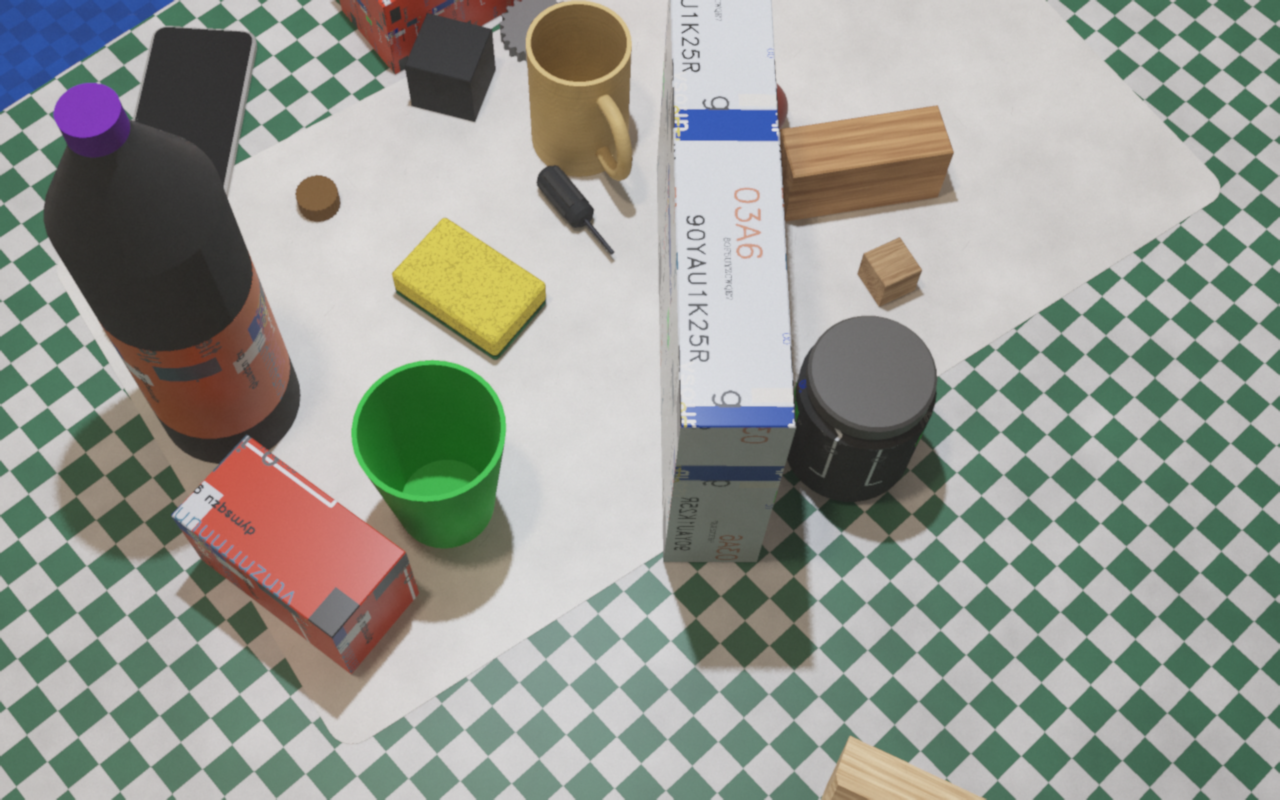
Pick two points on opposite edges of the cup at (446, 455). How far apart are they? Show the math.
Physical span ≈ 10.8 cm
Edges: (387, 372), (490, 517)
Span in pixels = √((490 - 387)² + (517 - 372)²) = 178 px
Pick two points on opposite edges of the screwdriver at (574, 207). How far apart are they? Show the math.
Physical span ≈ 7.6 cm
Edges: (542, 169), (613, 253)
Span in pixels = √((613 - 542)² + (253 - 169)²) = 110 px
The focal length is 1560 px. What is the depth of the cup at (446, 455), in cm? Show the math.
Distance = focal length × physical span / span in pixels = 1560 × 10.8 / 178 = 94.7 cm
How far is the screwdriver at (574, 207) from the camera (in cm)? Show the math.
Distance = focal length × physical span / span in pixels = 1560 × 7.6 / 110 = 107.8 cm
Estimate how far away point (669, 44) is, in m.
0.893
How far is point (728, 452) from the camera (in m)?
0.797
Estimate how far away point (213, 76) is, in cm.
108.3
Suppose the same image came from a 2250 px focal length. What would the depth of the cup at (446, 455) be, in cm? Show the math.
Distance = focal length × physical span / span in pixels = 2250 × 10.8 / 178 = 136.5 cm
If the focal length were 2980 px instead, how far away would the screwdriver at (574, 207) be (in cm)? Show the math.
Distance = focal length × physical span / span in pixels = 2980 × 7.6 / 110 = 205.9 cm
